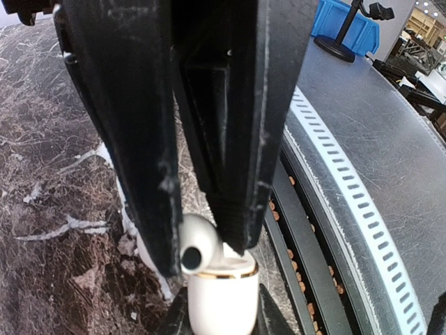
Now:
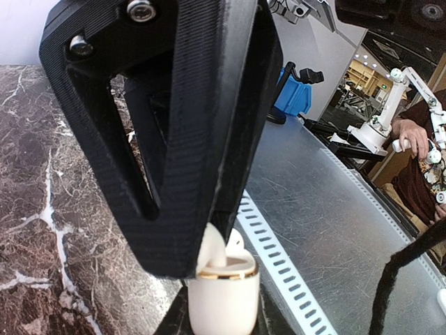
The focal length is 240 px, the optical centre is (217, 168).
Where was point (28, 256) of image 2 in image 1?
[82, 197]
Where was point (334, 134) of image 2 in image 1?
[404, 78]
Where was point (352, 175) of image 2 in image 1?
[424, 122]
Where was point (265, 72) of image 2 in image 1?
moved
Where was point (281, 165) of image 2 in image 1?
[357, 102]
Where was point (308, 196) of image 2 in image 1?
[386, 137]
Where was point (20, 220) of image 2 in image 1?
[73, 158]
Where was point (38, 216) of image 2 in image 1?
[94, 152]
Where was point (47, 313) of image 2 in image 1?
[102, 262]
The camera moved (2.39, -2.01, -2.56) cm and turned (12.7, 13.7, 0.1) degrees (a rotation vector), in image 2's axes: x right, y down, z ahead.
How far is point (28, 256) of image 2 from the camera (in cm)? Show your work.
Match in image 1: (82, 197)
Lens distortion: too large to triangulate
Estimated depth ≈ 14.2 cm
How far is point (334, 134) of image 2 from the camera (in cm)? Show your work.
Match in image 1: (404, 78)
Lens distortion: too large to triangulate
Estimated depth ≈ 69.0 cm
